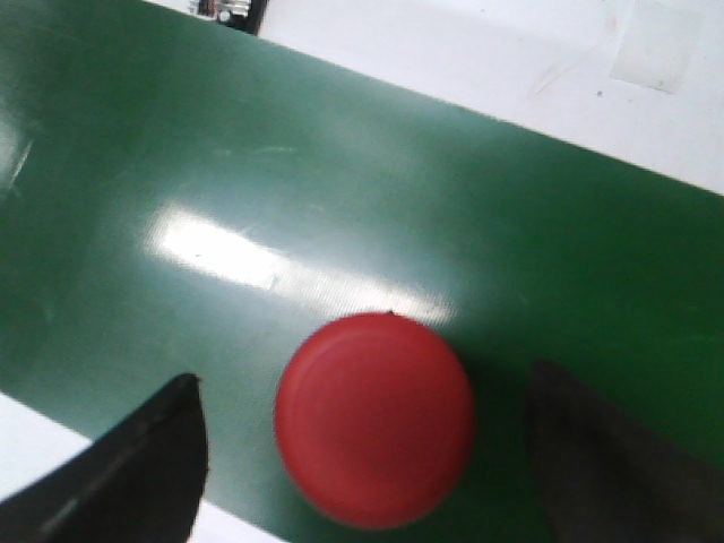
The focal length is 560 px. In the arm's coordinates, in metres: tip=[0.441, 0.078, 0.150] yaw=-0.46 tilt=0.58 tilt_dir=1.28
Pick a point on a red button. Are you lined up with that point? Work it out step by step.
Red button: at (376, 413)
Going straight down, the gripper lands at: (373, 411)
Offset right in the picture ~ 0.000 m
Offset up in the picture ~ -0.001 m
Picture right, in the arm's axes = (cos(yaw), sin(yaw)) = (cos(-0.46), sin(-0.46)) = (0.896, -0.444)
Picture up, in the arm's axes = (-sin(yaw), cos(yaw)) = (0.444, 0.896)
Move = offset right * picture right + offset up * picture up = 0.000 * (0.896, -0.444) + (-0.001) * (0.444, 0.896) = (0.000, -0.001) m
Goal = tip + move = (0.441, 0.078) + (0.000, -0.001) = (0.441, 0.077) m
Distance to move = sqrt(0.000**2 + (-0.001)**2) = 0.001 m
Lined up (within 0.02 m)? 0.001 < 0.02, so yes
